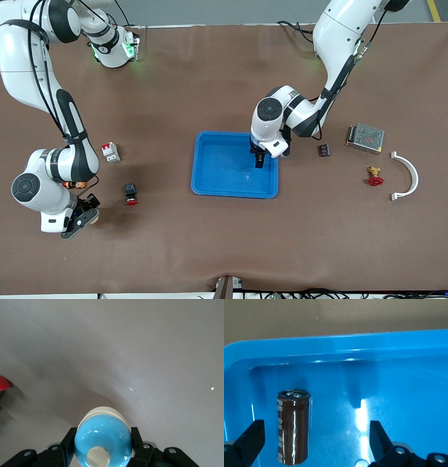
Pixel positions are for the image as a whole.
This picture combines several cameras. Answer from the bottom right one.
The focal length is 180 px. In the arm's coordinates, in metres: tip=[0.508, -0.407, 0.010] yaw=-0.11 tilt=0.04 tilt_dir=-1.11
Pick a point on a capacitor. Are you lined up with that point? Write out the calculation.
Capacitor: at (293, 427)
Going straight down, the gripper lands at: (317, 422)
Offset right in the picture ≈ -0.019 m
Offset up in the picture ≈ 0.009 m, ignoring height (the point only appears below the landing spot because of the viewpoint)
Picture right, in the arm's axes = (cos(yaw), sin(yaw)) = (cos(-0.11), sin(-0.11)) = (0.994, -0.110)
Picture up, in the arm's axes = (-sin(yaw), cos(yaw)) = (0.110, 0.994)
Move = offset right × picture right + offset up × picture up = -0.019 × (0.994, -0.110) + 0.009 × (0.110, 0.994) = (-0.018, 0.011) m
New position = tip + move = (0.508, -0.407) + (-0.018, 0.011) = (0.490, -0.396) m
Length of the move = √((-0.018)² + 0.011²) = 0.021 m
Lined up (within 0.02 m)? 0.021 ≥ 0.02, so no
